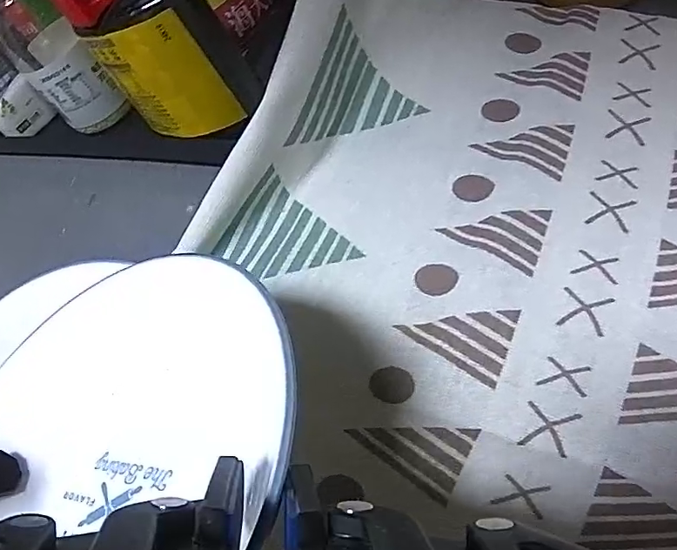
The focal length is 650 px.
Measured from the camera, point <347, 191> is 294 mm away.
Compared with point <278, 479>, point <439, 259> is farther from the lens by 132 mm.
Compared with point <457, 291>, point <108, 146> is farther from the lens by 113 mm.
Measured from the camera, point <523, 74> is 294 mm away.
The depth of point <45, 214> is 375 mm.
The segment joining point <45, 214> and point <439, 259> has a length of 254 mm.
